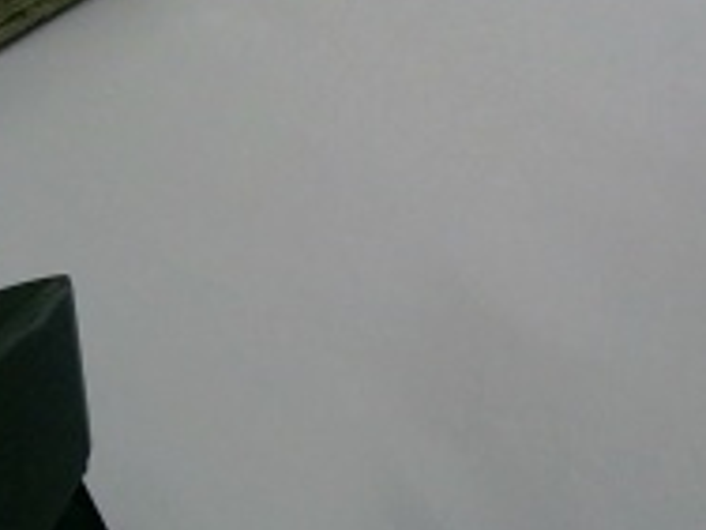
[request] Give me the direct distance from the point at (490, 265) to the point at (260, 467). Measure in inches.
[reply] 3.7 in
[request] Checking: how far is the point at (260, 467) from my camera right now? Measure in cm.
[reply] 23.9 cm
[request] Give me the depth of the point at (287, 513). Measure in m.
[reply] 0.229 m
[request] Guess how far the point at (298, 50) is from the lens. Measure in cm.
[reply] 34.6 cm
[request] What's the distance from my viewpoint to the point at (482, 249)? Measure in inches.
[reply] 10.4 in
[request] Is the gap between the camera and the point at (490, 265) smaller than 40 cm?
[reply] Yes
